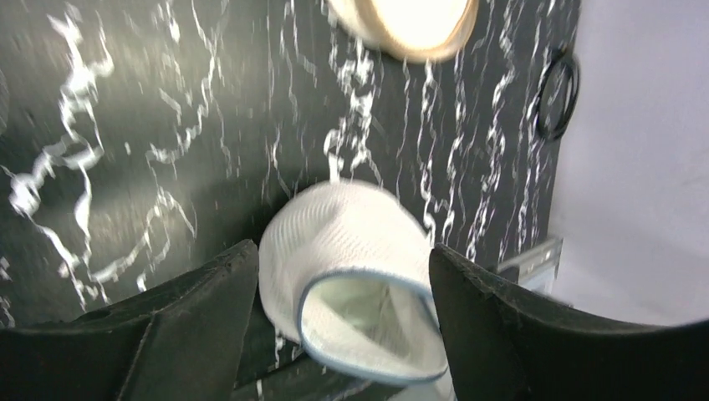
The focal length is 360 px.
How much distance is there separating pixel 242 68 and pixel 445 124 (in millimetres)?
257

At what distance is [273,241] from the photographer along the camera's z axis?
0.857 ft

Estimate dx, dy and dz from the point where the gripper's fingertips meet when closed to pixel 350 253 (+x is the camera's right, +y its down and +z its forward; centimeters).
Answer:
(0.4, 1.2, 6.8)

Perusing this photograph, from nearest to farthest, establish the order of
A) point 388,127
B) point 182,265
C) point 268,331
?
point 182,265 → point 268,331 → point 388,127

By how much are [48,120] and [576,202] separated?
2.669ft

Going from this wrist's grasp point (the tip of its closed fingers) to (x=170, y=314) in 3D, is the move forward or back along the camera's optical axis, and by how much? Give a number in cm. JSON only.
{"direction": "back", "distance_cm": 7.3}

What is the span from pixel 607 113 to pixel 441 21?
0.475 m

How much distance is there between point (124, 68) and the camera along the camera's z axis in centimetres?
21.9

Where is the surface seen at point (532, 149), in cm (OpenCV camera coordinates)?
(30.5, -9.1, 59.5)

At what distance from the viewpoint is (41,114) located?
0.652 feet

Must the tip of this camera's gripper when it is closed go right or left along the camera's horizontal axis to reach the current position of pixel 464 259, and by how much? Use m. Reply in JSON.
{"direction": "right", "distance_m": 0.041}

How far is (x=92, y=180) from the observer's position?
0.219m

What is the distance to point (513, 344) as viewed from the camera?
2.88 inches

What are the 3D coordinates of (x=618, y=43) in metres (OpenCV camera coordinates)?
(0.474, -0.281, 0.625)

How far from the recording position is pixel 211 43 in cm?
24.8

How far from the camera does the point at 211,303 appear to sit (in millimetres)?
97

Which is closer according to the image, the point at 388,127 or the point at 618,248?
the point at 388,127

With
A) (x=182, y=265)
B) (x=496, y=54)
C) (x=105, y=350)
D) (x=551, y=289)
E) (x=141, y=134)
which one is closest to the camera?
(x=105, y=350)

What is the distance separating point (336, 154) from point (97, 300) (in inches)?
8.45

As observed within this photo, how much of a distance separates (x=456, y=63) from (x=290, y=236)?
0.306 metres

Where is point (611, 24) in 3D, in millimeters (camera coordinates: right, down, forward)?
(465, -317, 629)

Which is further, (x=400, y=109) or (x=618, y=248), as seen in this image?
(x=618, y=248)

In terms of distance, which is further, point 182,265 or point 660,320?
point 660,320

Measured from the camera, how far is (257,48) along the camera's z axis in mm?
270

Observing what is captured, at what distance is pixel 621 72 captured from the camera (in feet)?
2.053

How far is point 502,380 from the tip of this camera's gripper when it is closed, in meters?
0.082

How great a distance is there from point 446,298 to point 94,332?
3.93 inches
